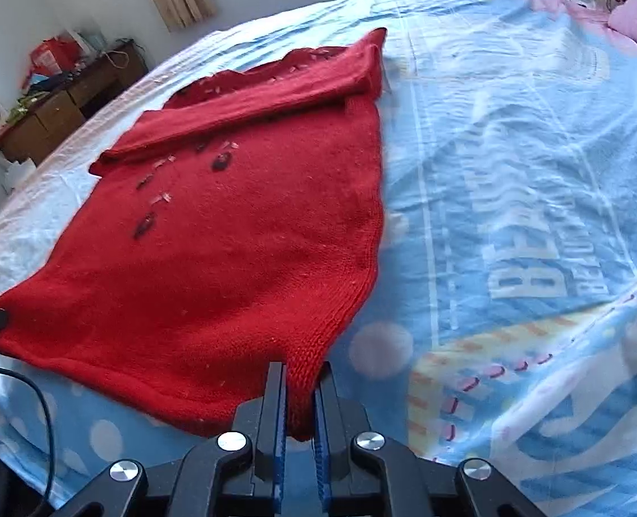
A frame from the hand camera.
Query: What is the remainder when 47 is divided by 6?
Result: Five
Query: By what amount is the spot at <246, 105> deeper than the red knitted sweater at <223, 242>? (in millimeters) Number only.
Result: 137
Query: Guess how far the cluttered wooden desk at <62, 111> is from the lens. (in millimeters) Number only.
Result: 1488
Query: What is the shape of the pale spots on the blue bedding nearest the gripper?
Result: Round
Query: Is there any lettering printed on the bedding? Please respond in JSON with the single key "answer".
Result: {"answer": "yes"}
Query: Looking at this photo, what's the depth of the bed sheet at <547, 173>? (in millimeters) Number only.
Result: 188
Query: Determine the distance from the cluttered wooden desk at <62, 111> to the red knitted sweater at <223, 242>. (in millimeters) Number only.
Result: 2061
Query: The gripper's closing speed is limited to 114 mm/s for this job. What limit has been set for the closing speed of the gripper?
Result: The gripper's closing speed is limited to 114 mm/s.
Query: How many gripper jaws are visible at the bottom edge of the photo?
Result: Two jaws
